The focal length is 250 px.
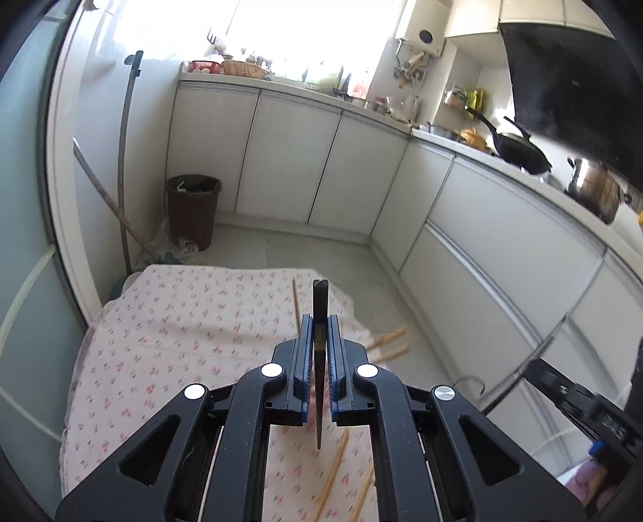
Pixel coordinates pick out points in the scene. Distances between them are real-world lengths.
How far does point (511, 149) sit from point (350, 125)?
0.779 metres

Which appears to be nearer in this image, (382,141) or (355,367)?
(355,367)

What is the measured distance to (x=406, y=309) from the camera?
113.3 cm

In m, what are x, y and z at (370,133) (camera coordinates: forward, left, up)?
(1.124, -0.249, 0.658)

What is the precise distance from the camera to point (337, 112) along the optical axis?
3.389 feet

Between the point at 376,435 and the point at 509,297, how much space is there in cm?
79.6

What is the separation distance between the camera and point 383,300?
1145 millimetres

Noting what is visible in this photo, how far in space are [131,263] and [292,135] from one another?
902mm

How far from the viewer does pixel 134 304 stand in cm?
41.6

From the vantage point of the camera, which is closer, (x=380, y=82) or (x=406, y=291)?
(x=406, y=291)

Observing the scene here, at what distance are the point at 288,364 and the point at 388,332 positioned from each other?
967mm

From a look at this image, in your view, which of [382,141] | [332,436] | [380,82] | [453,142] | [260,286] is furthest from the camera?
[380,82]

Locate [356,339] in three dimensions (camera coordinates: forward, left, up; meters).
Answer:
(0.544, -0.079, -0.175)

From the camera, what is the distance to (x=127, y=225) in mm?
491

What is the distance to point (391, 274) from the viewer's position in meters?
1.317

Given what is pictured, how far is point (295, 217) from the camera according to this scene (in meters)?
1.336

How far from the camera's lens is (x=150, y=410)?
0.267 meters

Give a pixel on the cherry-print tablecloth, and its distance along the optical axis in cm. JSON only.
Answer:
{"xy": [181, 341], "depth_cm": 39.5}
